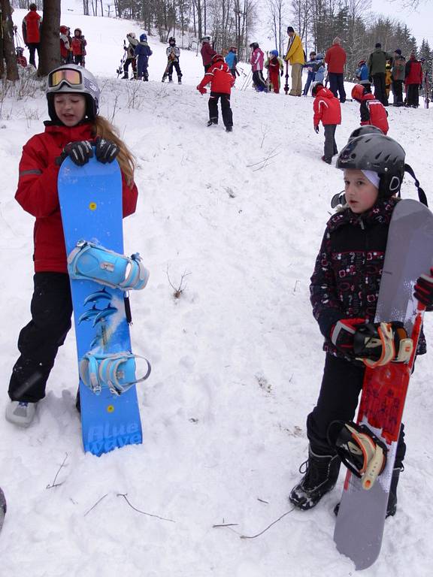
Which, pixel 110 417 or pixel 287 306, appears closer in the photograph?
pixel 110 417

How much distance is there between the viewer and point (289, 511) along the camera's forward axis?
2.15 m

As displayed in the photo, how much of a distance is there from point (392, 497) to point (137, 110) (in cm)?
671

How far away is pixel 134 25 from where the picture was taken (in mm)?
43344

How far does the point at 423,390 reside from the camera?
326 cm

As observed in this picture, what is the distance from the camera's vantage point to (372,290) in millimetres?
1896

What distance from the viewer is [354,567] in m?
1.86

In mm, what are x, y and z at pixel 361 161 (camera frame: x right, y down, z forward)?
(602, -530, 1829)

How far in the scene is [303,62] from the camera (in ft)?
47.5

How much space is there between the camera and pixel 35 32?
13.2 metres

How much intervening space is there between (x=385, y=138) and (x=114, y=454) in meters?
2.03

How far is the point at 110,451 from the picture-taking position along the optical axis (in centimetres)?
236

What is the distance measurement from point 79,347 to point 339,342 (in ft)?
4.44

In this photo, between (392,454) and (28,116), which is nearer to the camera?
(392,454)

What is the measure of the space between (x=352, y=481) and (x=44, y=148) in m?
2.23

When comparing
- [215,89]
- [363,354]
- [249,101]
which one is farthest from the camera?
[249,101]

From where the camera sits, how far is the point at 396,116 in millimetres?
12906

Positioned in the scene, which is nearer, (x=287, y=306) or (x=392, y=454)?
(x=392, y=454)

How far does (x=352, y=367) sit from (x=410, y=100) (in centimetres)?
1628

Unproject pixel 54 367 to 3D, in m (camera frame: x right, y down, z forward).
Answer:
(-1.07, 0.52, 2.91)

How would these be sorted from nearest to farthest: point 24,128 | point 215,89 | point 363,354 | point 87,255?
point 363,354 → point 87,255 → point 24,128 → point 215,89

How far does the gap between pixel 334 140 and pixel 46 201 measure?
6.87 m

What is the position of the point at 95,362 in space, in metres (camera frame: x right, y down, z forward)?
(-0.62, 0.38, 2.23)
